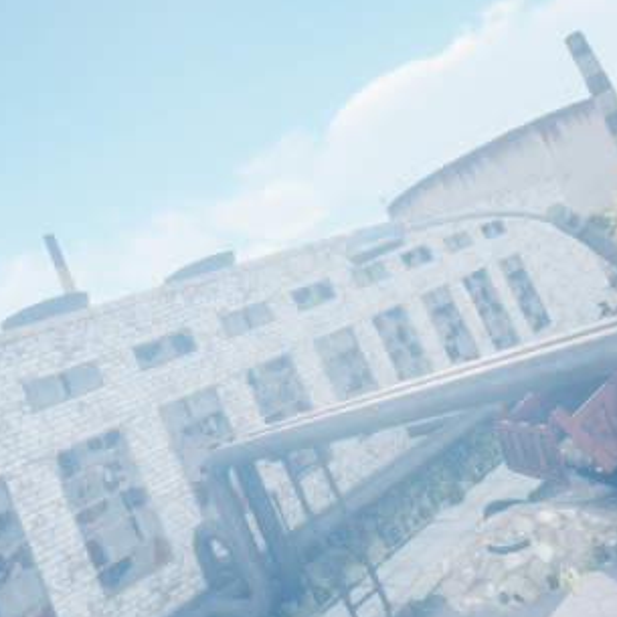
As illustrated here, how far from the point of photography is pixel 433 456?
26.4 metres

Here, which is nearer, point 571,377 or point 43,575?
point 571,377

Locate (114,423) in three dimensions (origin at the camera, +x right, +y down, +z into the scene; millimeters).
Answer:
(-7077, 4198, 22592)

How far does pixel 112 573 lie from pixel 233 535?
1107cm

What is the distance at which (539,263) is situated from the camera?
46.8 meters

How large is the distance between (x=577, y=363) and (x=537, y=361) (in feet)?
1.90

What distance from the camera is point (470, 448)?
1093 inches

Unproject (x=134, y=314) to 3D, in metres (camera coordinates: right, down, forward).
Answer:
(-6.90, 0.28, 24.63)

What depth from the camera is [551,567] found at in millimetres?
15347

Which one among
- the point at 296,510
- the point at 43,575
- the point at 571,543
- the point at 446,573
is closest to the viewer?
the point at 571,543

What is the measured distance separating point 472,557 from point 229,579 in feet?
24.7

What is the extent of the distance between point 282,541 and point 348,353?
41.1 metres

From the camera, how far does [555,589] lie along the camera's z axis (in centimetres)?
1459

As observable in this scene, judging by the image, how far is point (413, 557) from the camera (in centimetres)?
1950

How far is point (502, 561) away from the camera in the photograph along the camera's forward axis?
1581 centimetres

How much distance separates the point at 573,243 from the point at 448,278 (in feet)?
54.9

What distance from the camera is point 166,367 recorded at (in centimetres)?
2481

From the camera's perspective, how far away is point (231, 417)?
85.4 feet

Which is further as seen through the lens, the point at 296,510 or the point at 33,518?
the point at 296,510

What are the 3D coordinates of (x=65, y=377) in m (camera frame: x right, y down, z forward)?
(-14.43, 4.13, 36.56)

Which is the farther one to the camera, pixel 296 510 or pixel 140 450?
pixel 296 510

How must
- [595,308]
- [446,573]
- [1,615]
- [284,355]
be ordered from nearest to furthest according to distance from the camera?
[446,573] → [1,615] → [284,355] → [595,308]

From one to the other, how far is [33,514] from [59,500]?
96 cm
